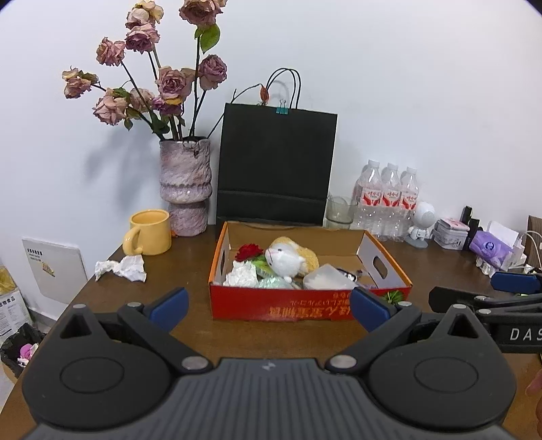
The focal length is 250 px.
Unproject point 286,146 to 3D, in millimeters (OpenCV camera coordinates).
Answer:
(37, -177, 537)

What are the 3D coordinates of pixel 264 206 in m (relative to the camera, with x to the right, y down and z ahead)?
(-0.014, -0.047, 0.586)

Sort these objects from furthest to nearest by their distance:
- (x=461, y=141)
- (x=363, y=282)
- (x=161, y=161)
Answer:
1. (x=461, y=141)
2. (x=161, y=161)
3. (x=363, y=282)

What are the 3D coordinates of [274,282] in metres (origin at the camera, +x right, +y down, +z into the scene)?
(0.007, 0.084, 0.380)

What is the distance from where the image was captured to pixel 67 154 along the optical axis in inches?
24.39

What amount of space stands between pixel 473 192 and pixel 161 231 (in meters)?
0.987

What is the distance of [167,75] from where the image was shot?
1.217 ft

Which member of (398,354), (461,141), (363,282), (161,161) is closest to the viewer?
(398,354)

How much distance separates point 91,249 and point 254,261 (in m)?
0.684

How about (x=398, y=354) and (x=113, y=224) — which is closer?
(x=398, y=354)

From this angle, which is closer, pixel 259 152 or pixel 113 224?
pixel 259 152

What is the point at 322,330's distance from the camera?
367 millimetres

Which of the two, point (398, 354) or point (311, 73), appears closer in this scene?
point (398, 354)

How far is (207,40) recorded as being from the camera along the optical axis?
0.322 metres

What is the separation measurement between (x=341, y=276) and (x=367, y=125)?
0.433 m

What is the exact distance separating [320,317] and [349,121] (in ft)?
1.651

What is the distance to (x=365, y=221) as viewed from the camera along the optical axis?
670 millimetres

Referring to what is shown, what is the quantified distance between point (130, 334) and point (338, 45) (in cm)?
72.1

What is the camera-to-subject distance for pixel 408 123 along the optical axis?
60.3 centimetres

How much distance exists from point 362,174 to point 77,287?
45.44 inches

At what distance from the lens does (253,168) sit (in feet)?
1.817

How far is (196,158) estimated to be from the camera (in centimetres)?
53.8

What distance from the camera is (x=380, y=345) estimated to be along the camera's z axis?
6.5 centimetres
